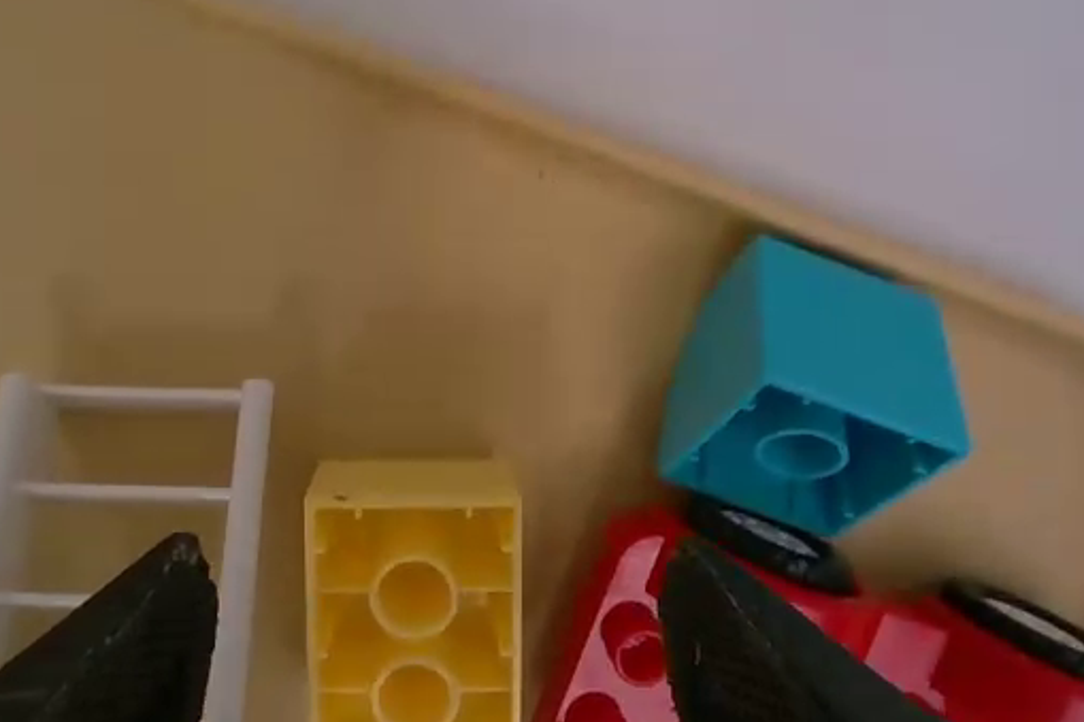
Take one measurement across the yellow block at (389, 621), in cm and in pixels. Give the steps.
Actual size ≈ 3.2 cm
Endpoints: (307, 621), (520, 621)
Apparent size = 520 - 307 = 213 px
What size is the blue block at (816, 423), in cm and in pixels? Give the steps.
Actual size ≈ 4.2 cm
Endpoints: (783, 519), (870, 272)
Apparent size = sqrt((870 - 783)^2 + (519 - 272)^2) = 262 px
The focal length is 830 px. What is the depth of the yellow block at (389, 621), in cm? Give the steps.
Depth = focal length * actual size / apparent size = 830 * 3.2 / 213 = 12.5 cm
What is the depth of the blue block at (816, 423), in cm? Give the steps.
Depth = focal length * actual size / apparent size = 830 * 4.2 / 262 = 13.3 cm
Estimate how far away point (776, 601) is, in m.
0.074
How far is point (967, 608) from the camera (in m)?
0.139
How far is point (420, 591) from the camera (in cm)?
12.8
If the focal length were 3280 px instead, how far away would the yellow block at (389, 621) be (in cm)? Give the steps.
Depth = focal length * actual size / apparent size = 3280 * 3.2 / 213 = 49.3 cm
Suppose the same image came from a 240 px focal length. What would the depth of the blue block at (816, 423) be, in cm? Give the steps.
Depth = focal length * actual size / apparent size = 240 * 4.2 / 262 = 3.8 cm
